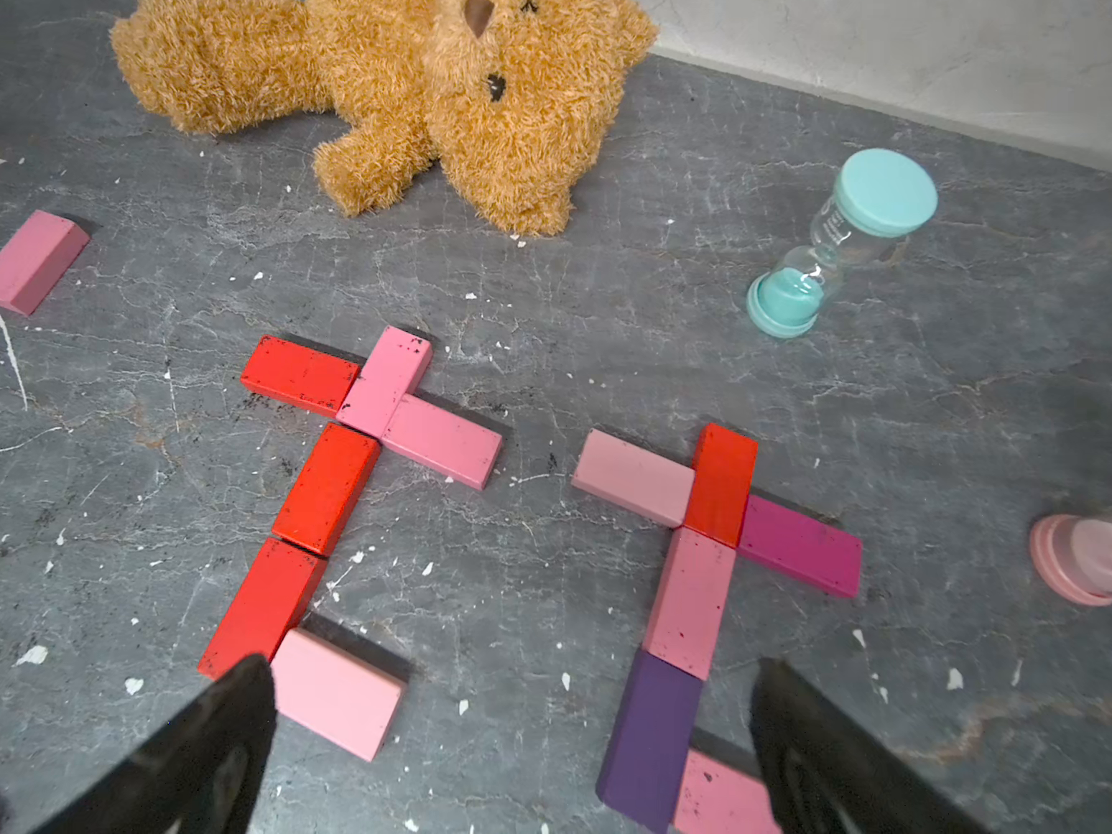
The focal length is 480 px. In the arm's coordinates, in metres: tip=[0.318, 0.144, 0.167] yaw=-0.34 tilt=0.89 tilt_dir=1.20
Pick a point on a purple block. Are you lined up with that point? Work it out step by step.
Purple block: pixel (648, 748)
Where the gripper would land if it went straight down: (508, 656)
Gap right in the image ≈ 0.063 m
Gap up in the image ≈ -0.033 m
Image right, in the arm's axes = (cos(yaw), sin(yaw)) = (cos(-0.34), sin(-0.34)) = (0.943, -0.333)
Image up, in the arm's axes = (-sin(yaw), cos(yaw)) = (0.333, 0.943)
Move = gap right * image right + gap up * image up = 0.063 * (0.943, -0.333) + (-0.033) * (0.333, 0.943) = (0.048, -0.052) m
Target = tip + move = (0.318, 0.144) + (0.048, -0.052) = (0.366, 0.092) m
Distance to move = sqrt(0.048^2 + (-0.052)^2) = 0.071 m
Lined up (within 0.02 m)? 0.071 >= 0.02, so no
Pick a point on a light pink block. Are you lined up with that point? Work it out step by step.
Light pink block: pixel (337, 695)
Where the gripper would land if it went straight down: (508, 656)
Gap right in the image ≈ -0.078 m
Gap up in the image ≈ -0.015 m
Image right, in the arm's axes = (cos(yaw), sin(yaw)) = (cos(-0.34), sin(-0.34)) = (0.943, -0.333)
Image up, in the arm's axes = (-sin(yaw), cos(yaw)) = (0.333, 0.943)
Move = gap right * image right + gap up * image up = -0.078 * (0.943, -0.333) + (-0.015) * (0.333, 0.943) = (-0.079, 0.012) m
Target = tip + move = (0.318, 0.144) + (-0.079, 0.012) = (0.239, 0.156) m
Distance to move = sqrt((-0.079)^2 + 0.012^2) = 0.080 m
Lined up (within 0.02 m)? 0.080 >= 0.02, so no
